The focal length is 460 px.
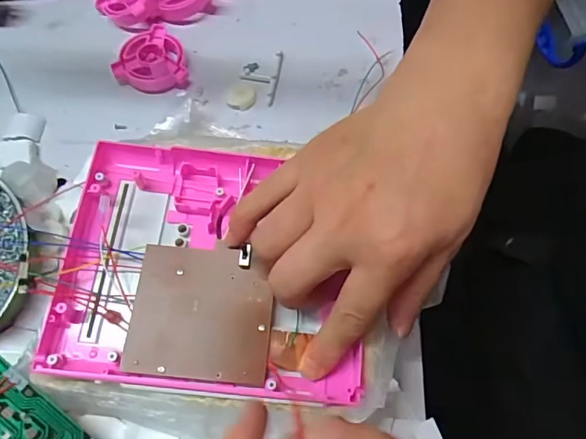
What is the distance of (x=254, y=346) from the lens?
0.238 metres

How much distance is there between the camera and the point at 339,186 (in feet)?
0.681

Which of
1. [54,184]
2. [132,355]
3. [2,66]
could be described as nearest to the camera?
[132,355]

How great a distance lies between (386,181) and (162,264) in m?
0.130

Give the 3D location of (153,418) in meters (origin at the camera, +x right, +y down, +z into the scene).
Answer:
(-0.071, 0.101, 0.231)

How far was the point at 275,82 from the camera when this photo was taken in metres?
0.348

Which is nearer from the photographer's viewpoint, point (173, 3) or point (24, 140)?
point (24, 140)

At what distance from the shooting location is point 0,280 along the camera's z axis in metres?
0.276

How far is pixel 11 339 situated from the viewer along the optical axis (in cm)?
26.3

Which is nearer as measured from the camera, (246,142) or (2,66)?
(246,142)

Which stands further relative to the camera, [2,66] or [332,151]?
[2,66]

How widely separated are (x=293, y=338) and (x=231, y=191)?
0.311 feet

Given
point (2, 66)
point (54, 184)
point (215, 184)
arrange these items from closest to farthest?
point (215, 184) → point (54, 184) → point (2, 66)

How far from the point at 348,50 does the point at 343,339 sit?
24.2 centimetres

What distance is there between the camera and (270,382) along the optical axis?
0.757 feet

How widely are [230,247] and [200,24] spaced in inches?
8.60

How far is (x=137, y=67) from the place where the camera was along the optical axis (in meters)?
0.339

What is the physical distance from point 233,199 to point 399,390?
0.148m

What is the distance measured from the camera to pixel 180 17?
0.373m

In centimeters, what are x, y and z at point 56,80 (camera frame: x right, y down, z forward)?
(-18.1, -10.6, 34.8)

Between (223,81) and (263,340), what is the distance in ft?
0.682

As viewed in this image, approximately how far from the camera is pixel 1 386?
8.93 inches

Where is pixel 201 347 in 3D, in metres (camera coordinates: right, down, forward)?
(-0.048, 0.067, 0.238)
